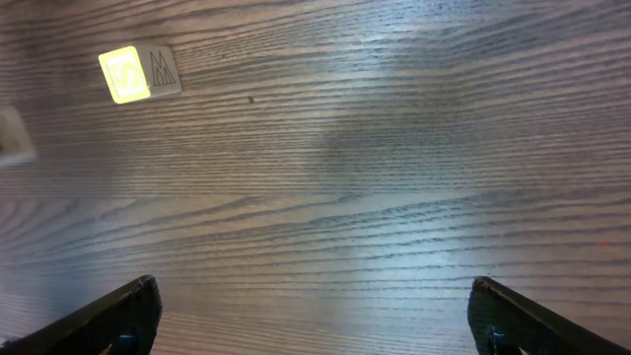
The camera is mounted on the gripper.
1. Give your best guess for how wide the block at x=139, y=68 is. [centimetres] Number only.
4.1
2. Guess how far the block at x=139, y=68 is from the lens. [centimetres] Number only.
18.6
